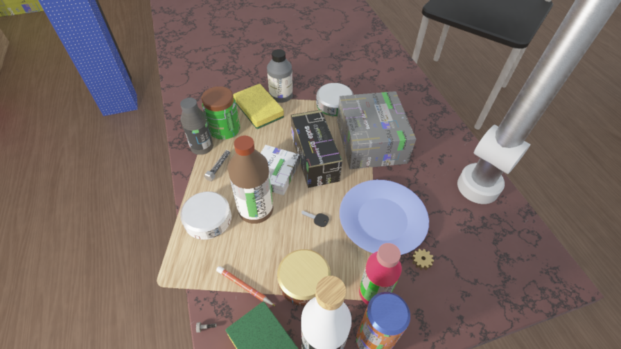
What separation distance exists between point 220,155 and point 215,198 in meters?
0.138

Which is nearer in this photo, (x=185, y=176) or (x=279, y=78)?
(x=185, y=176)

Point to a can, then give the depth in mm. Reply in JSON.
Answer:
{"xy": [206, 215], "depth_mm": 662}

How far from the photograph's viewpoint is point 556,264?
25.72 inches

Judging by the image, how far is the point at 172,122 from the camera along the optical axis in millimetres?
851

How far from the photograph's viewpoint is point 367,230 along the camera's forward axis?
68.3 cm

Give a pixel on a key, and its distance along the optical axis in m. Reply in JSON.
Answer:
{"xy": [318, 219], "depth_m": 0.697}

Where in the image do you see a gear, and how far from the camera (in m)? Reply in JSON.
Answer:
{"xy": [419, 260], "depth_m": 0.641}

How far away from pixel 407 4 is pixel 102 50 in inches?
73.07

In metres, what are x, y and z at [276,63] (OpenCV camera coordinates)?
(-0.073, -0.242, 0.826)

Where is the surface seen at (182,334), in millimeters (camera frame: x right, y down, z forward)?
(-405, 506, 1205)

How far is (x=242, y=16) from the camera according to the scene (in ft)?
3.711

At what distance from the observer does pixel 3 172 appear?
62.61 inches

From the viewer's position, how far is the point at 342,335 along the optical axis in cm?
43.7

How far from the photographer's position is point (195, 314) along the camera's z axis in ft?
1.944

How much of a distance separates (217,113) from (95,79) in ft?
3.956

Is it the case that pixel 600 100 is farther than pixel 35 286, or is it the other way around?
pixel 600 100

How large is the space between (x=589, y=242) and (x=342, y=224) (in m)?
1.254

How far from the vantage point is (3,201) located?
1503mm

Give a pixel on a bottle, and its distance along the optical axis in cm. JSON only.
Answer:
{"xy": [326, 316], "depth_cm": 40.2}
